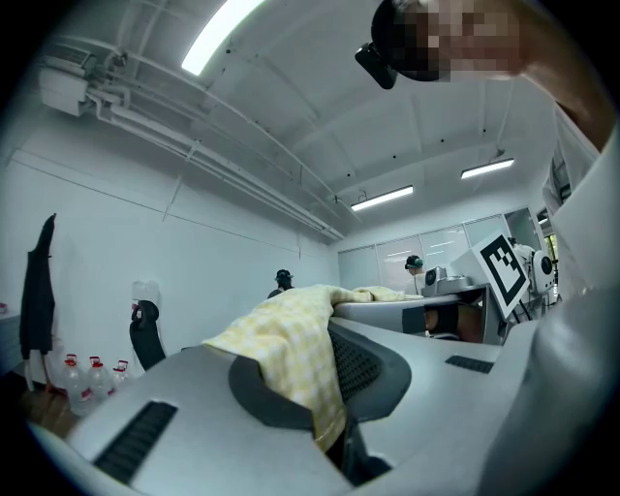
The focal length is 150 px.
Question: Please tell me whether the spot at pixel (354,189) or the spot at pixel (260,268) is farther from the camera. Tell me briefly.
Answer: Probably the spot at pixel (354,189).

Question: Depth-wise, the spot at pixel (219,283) or the spot at pixel (261,274): which comes first? Answer in a sentence.
Answer: The spot at pixel (219,283) is closest.

Question: Estimate the camera's range to the spot at pixel (390,156). Give it in m. Tell me briefly.
Answer: Roughly 2.41 m from the viewpoint.

Question: Distance of the spot at pixel (269,256) from the lens? Give it in m. Tell me briefly.
Answer: Roughly 2.39 m.

